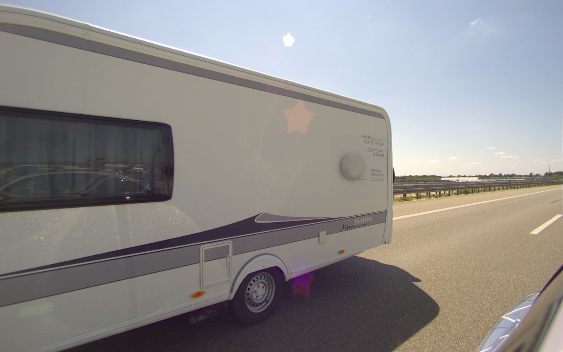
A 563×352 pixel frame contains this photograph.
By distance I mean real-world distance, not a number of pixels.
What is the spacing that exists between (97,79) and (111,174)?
64cm

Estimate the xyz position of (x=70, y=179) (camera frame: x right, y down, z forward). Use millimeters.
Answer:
(-1366, 43, 1918)

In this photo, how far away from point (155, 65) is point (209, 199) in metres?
1.11

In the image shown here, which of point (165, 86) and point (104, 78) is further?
point (165, 86)

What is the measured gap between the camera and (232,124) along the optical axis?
2.71 metres

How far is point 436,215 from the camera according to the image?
430 inches

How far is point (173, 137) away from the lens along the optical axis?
2496 mm

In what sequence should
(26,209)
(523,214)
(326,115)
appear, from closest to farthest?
(26,209)
(326,115)
(523,214)

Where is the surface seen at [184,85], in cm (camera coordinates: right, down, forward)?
(-79, -70, 245)

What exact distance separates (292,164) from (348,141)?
3.60 feet

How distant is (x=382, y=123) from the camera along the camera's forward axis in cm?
449

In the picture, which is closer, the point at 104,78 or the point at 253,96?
the point at 104,78

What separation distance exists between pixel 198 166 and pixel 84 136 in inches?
36.5

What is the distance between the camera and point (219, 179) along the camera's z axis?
109 inches

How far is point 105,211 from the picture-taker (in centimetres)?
206

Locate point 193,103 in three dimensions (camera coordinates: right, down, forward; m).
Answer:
(-0.72, -0.57, 2.50)

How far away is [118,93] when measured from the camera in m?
2.12

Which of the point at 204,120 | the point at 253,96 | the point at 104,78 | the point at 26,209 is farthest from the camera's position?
the point at 253,96

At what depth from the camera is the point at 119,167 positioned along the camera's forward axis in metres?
2.12

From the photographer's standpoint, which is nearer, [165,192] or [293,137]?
[165,192]

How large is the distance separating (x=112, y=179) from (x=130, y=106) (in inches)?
21.1

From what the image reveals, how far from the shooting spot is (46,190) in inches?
71.6

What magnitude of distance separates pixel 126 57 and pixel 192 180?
106cm
